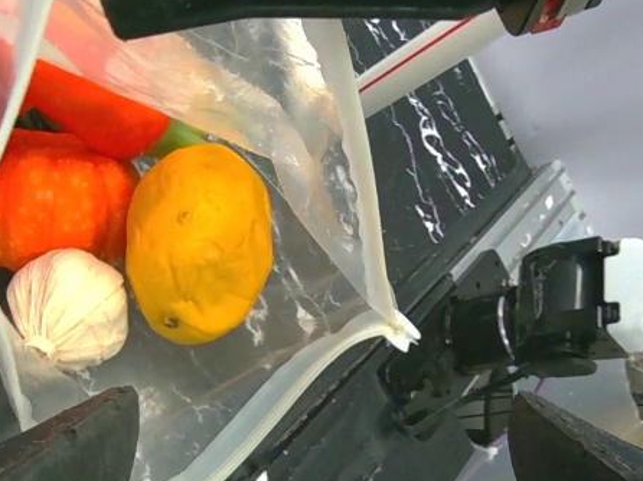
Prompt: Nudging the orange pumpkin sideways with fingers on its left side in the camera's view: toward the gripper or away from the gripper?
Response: toward the gripper

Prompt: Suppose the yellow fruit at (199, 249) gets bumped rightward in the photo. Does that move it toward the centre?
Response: yes

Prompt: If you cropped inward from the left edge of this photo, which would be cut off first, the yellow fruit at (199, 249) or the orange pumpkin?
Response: the orange pumpkin

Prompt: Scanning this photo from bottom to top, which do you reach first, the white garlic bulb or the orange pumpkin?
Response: the white garlic bulb

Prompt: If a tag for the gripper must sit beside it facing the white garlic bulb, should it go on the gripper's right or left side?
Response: left

